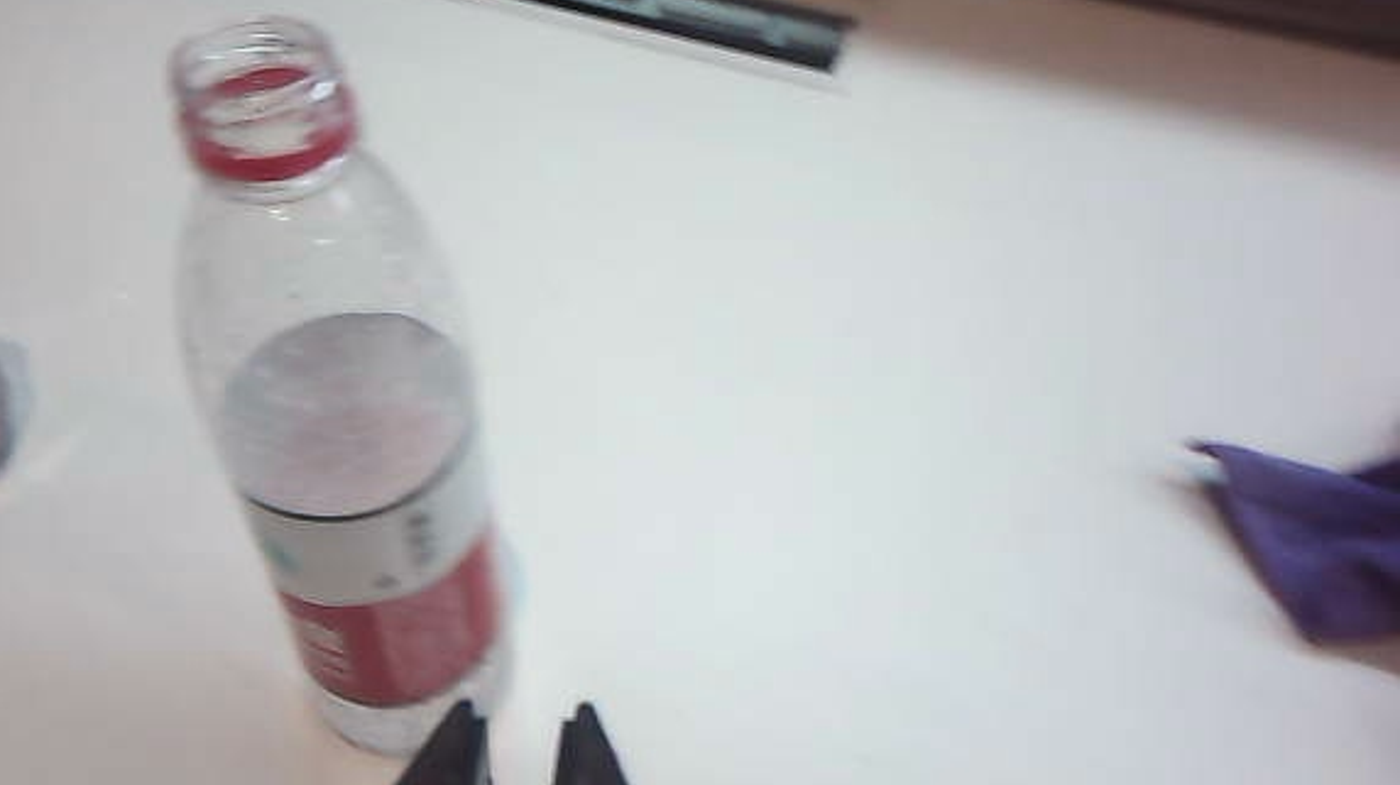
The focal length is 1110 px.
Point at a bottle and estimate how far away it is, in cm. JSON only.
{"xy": [314, 294], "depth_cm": 22.6}
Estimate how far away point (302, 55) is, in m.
0.22
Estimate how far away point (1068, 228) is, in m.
0.52
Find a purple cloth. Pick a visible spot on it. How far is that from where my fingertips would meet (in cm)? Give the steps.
Where the fingertips would meet: at (526, 747), depth ≈ 9.6 cm
Purple cloth: at (1315, 527), depth ≈ 38.6 cm
Ahead = object depth - fingertip depth = 38.6 - 9.6 = 29.0 cm
Right of the fingertips ≈ 24.5 cm
Down from the fingertips ≈ 3.6 cm
Distance = √(ahead² + right² + down²) = √(29.0² + 24.5² + 3.6²) = 38.1 cm
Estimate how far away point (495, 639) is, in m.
0.33
